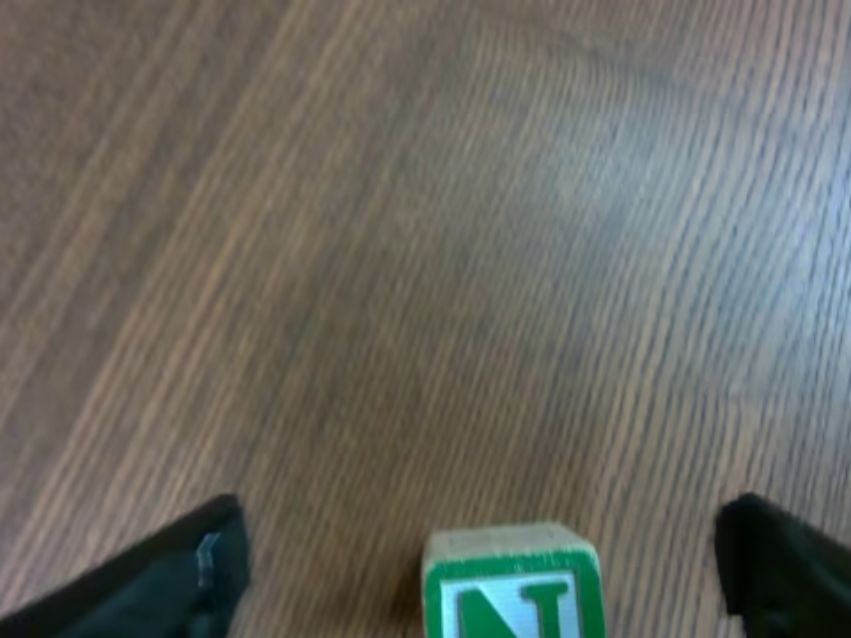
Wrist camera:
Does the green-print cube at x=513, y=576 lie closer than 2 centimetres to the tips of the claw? yes
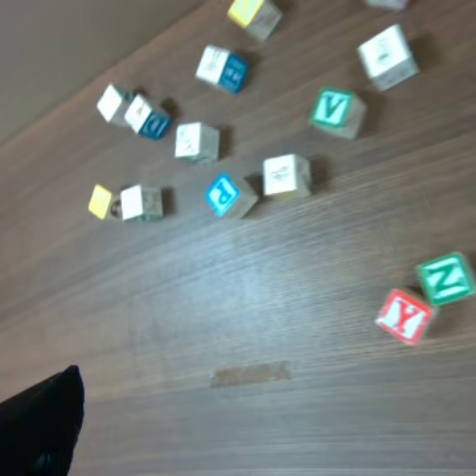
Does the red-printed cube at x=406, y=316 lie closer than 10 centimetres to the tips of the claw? no
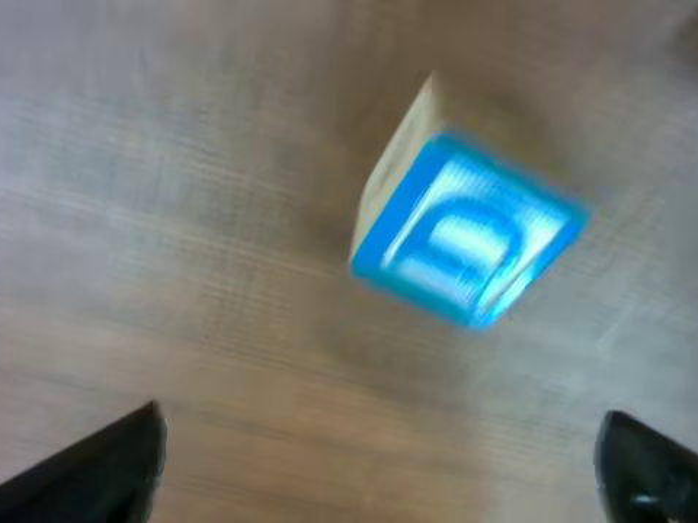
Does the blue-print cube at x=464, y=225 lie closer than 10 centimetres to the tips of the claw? yes
